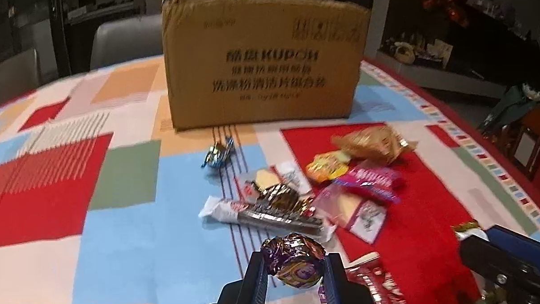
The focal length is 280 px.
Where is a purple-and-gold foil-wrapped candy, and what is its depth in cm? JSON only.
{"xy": [294, 257], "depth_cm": 12.3}
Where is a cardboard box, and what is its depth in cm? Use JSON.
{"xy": [242, 59], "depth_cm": 26.7}
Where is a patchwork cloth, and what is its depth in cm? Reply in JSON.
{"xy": [73, 194], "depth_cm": 21.3}
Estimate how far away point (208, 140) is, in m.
0.298
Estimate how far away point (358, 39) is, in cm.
28.1
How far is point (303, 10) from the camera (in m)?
0.243
